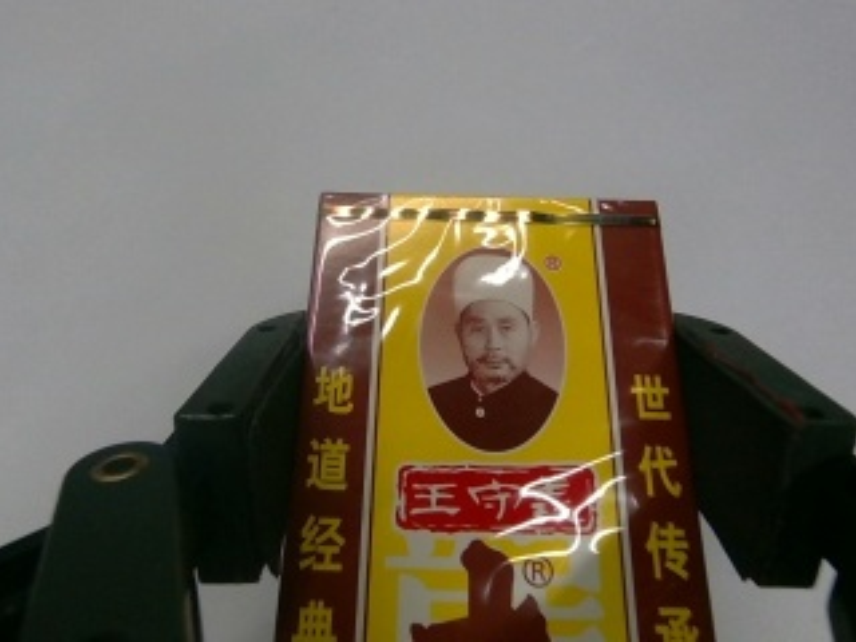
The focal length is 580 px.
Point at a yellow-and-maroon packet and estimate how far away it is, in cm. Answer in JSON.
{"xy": [496, 522], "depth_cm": 7.6}
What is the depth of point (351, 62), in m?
0.203
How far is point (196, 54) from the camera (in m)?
0.207
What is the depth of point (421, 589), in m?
0.073
